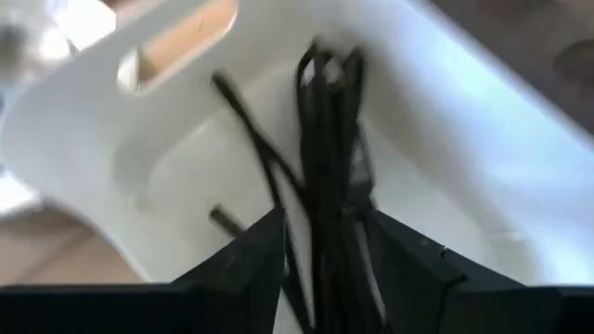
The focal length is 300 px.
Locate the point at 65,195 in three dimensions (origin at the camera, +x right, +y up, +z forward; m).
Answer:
(-0.079, -0.009, 0.101)

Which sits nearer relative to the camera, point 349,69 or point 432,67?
point 432,67

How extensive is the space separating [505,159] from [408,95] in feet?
0.164

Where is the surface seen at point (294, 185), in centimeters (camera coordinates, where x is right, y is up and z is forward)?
(-0.3, -0.8, 16.3)

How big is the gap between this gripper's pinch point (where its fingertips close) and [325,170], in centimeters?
4.0

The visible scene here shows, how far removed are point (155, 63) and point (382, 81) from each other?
138mm

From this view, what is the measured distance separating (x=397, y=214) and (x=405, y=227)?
84mm

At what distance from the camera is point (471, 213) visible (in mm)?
166

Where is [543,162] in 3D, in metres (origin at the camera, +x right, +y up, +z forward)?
(0.093, 0.003, 0.114)

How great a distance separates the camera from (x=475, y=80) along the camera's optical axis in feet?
0.371

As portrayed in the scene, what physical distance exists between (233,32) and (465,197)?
0.480 feet

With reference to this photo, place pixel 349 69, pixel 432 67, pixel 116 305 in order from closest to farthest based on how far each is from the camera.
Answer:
pixel 116 305, pixel 432 67, pixel 349 69

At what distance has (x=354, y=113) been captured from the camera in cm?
14.2

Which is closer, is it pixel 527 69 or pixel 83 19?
pixel 83 19

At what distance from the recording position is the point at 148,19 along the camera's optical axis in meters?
0.109

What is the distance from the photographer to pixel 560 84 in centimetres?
20.1

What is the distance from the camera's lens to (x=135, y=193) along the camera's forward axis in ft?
0.500

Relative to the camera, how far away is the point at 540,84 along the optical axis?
20.0 cm

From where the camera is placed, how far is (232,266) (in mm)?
65

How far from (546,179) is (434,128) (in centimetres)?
4.9

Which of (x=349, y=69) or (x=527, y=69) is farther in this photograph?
(x=527, y=69)

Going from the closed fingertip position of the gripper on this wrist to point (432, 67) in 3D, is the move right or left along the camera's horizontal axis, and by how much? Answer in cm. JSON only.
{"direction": "right", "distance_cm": 4.4}

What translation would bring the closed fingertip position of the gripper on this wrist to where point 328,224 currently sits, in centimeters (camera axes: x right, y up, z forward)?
(0.3, -0.7, 3.4)

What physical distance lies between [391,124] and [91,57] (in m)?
0.142

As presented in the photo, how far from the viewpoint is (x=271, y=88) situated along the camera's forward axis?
181 millimetres

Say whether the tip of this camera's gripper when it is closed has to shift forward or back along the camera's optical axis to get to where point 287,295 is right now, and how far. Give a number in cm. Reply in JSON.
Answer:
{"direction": "forward", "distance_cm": 3.7}

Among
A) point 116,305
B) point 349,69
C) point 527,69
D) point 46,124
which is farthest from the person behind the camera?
point 527,69
